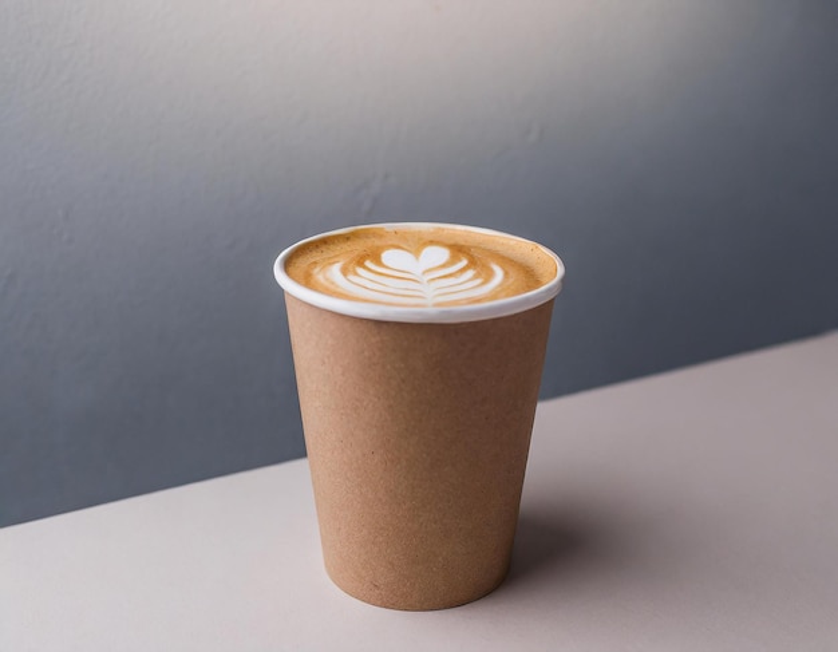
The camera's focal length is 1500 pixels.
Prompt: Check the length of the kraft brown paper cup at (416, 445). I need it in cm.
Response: about 12.3 centimeters

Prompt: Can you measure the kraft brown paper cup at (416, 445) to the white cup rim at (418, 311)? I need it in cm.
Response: about 4.7 centimeters

